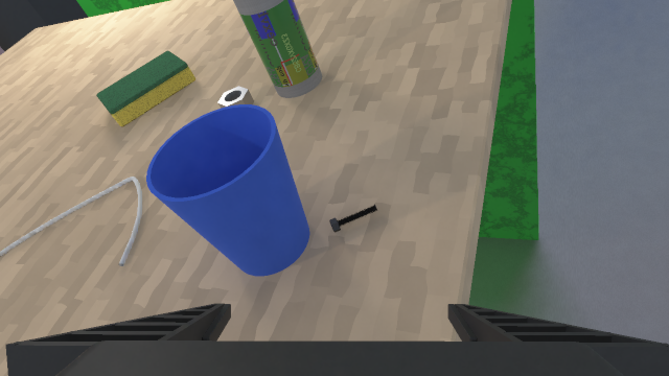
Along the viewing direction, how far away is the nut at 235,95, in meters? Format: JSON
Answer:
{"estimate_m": 0.533}
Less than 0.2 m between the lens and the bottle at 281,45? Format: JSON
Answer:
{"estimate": false}
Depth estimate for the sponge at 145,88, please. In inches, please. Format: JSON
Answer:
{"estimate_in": 23.0}
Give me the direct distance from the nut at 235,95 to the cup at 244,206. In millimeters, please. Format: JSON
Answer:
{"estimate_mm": 279}
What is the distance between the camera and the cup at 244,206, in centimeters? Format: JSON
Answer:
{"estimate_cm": 28.6}
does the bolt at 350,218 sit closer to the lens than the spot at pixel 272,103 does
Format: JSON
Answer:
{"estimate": true}
